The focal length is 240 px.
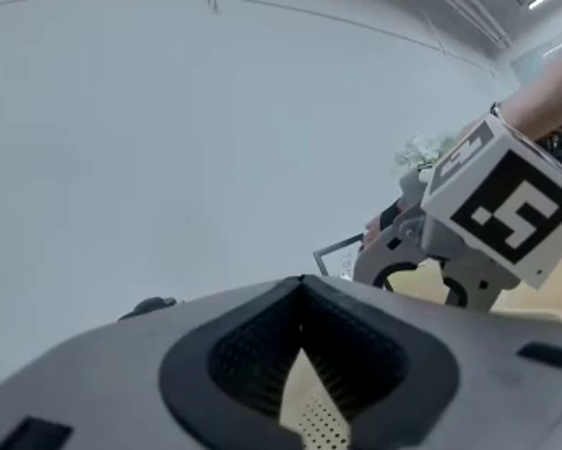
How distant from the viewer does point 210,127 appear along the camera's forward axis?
28.12 inches

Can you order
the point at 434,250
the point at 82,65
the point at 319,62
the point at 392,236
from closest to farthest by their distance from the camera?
the point at 434,250, the point at 392,236, the point at 82,65, the point at 319,62

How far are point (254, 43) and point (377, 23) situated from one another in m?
1.043

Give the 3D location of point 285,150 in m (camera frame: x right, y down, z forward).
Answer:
(0.013, -0.258, 0.821)

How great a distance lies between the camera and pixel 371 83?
107.0 cm

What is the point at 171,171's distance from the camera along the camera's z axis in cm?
66.0

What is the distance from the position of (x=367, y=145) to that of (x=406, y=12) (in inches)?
65.02

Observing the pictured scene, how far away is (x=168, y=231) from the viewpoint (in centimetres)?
64.9

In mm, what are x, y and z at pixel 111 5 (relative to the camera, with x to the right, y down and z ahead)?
(-648, -745, 557)

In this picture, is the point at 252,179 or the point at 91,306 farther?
the point at 252,179

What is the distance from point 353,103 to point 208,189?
76.4cm

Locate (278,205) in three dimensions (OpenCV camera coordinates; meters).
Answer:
(-0.008, -0.062, 0.797)

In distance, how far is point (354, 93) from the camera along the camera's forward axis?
3.297ft

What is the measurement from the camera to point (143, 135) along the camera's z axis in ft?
2.064

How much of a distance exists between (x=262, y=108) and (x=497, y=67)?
12.888 feet

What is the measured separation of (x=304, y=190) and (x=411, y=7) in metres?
2.254

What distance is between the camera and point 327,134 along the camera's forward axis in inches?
35.80

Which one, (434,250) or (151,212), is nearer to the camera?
(434,250)

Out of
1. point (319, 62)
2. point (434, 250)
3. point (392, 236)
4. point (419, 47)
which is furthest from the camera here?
point (419, 47)

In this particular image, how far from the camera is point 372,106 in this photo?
1050mm

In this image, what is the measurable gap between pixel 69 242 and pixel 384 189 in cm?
112.6

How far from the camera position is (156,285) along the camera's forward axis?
2.053ft

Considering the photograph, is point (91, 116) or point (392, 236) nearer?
point (392, 236)
